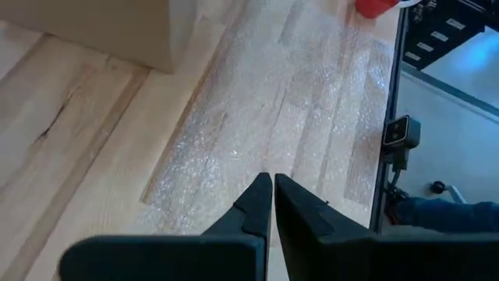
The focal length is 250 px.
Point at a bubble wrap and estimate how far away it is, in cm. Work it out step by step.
Pixel: (286, 117)
Edges: (191, 110), (381, 137)
Size in pixels = sqrt((381 - 191)**2 + (137 - 110)**2) = 192 px
Real size ~ 31.6 cm
Depth = focal length * real size / size in pixels = 250 * 31.6 / 192 = 41.1 cm
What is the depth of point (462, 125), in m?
1.58
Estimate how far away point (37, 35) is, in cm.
34.8
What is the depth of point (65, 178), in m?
0.30
